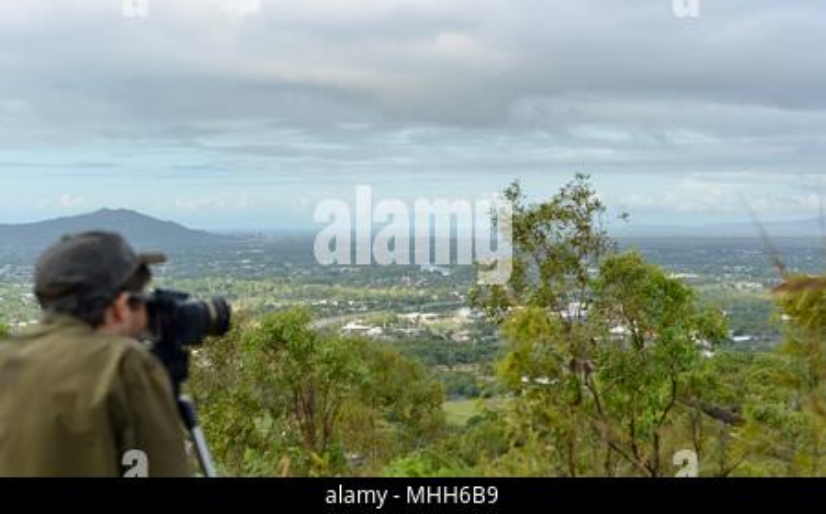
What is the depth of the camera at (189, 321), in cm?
294.3
